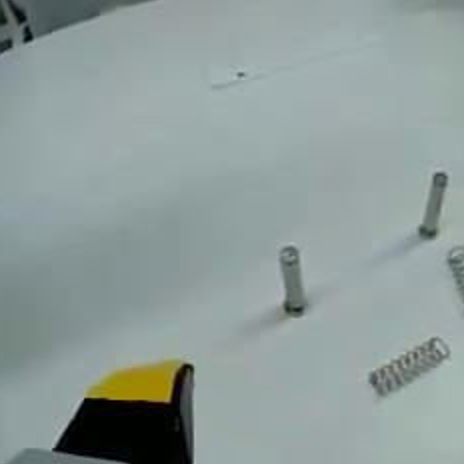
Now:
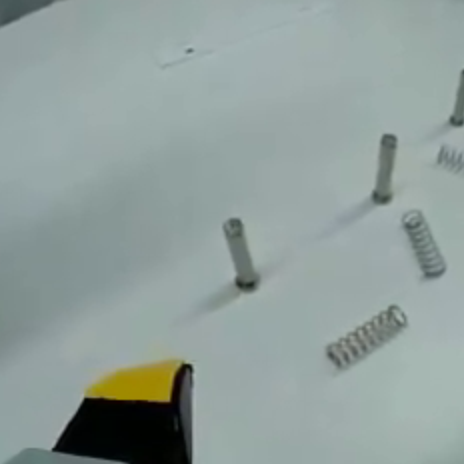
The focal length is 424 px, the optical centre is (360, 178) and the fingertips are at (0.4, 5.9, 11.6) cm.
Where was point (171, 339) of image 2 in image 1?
[210, 357]
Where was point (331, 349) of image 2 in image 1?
[374, 375]
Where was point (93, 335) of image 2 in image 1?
[133, 348]
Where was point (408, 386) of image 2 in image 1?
[445, 414]
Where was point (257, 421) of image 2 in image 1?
[295, 440]
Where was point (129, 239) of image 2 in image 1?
[176, 258]
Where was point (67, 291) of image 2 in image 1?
[108, 304]
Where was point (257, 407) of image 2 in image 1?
[296, 427]
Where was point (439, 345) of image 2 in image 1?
out of view
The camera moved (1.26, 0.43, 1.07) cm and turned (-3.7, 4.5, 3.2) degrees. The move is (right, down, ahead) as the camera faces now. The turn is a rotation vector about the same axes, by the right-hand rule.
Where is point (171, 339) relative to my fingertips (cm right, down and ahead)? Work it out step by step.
In image 1: (210, 357)
Lens distortion: too large to triangulate
Depth ≈ 23.4 cm
Right of the camera ≈ -11.9 cm
Down from the camera ≈ 10.1 cm
Offset = (right, down, depth) - fingertips = (-11.9, 10.1, 23.4) - (0.4, 5.9, 11.6) = (-12.3, 4.2, 11.8) cm
Between the fingers? no
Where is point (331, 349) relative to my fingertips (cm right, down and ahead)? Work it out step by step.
In image 1: (374, 375)
Lens distortion: too large to triangulate
Depth ≈ 23.3 cm
Right of the camera ≈ -1.7 cm
Down from the camera ≈ 10.0 cm
Offset = (right, down, depth) - fingertips = (-1.7, 10.0, 23.3) - (0.4, 5.9, 11.6) = (-2.1, 4.1, 11.7) cm
Between the fingers? no
